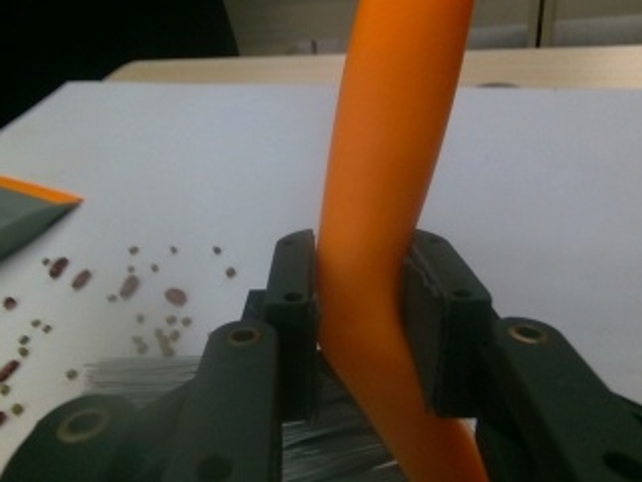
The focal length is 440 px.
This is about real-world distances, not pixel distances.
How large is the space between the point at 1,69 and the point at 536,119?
47.32 inches

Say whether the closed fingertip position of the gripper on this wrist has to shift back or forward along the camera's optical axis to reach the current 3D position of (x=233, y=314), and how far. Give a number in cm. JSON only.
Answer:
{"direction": "forward", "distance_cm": 12.3}

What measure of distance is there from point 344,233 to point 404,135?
0.021 m

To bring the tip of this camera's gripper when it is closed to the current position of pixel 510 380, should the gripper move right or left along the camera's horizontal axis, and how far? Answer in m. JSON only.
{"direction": "right", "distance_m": 0.019}

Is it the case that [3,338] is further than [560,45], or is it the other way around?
[560,45]

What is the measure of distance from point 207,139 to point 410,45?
331mm

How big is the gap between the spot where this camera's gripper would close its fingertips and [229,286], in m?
0.152

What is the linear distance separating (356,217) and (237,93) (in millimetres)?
388

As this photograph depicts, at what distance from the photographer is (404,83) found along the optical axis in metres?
0.075

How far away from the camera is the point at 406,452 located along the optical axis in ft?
0.291

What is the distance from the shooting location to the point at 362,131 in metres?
0.078

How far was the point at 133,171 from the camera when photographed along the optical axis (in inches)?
14.70

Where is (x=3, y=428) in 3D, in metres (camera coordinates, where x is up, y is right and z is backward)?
(-0.096, -0.163, -0.221)

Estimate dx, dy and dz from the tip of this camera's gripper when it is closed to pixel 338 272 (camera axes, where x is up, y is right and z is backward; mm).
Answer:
(0, -5, 27)

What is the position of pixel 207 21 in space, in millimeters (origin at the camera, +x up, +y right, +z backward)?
(649, -335, -1277)

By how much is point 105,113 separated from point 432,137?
497 mm

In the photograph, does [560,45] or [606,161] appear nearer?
[606,161]

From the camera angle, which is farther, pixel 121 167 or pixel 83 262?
pixel 121 167

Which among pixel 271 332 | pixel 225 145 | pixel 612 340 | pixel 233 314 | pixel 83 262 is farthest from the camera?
pixel 225 145

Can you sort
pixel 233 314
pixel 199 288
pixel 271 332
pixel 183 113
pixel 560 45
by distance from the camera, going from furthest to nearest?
1. pixel 560 45
2. pixel 183 113
3. pixel 199 288
4. pixel 233 314
5. pixel 271 332

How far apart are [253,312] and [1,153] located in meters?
0.534

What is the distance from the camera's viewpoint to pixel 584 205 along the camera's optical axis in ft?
0.747

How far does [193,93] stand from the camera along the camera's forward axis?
458 millimetres

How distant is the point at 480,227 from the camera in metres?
0.235

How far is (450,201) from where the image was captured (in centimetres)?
25.4

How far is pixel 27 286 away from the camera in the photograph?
30.0 centimetres

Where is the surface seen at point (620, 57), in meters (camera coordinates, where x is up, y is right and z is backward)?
(0.145, 0.237, -0.343)
